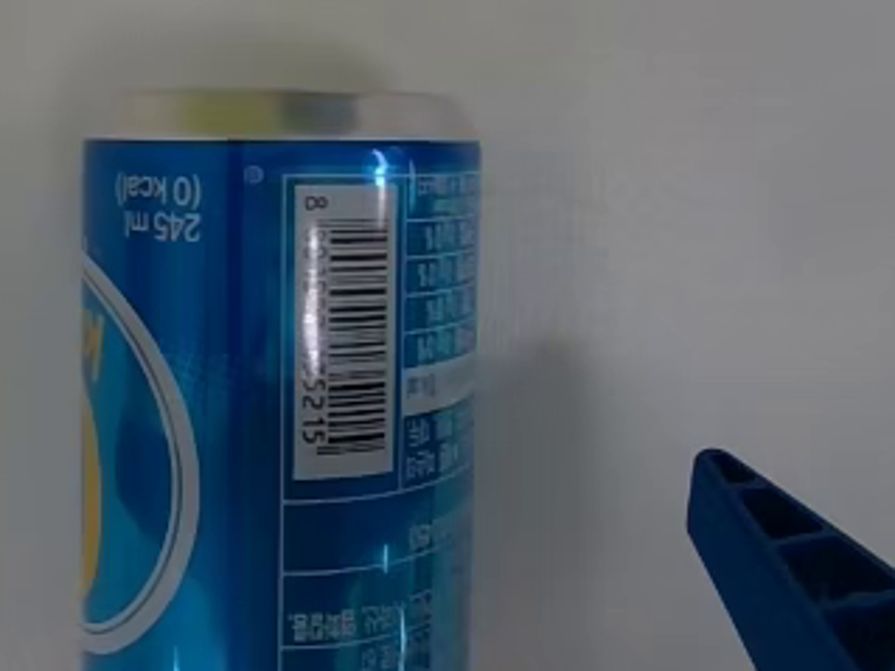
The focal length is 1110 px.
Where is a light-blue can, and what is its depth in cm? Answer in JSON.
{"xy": [281, 568], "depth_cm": 12.6}
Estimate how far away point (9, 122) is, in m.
0.173
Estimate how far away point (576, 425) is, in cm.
17.2
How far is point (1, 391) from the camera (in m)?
0.173
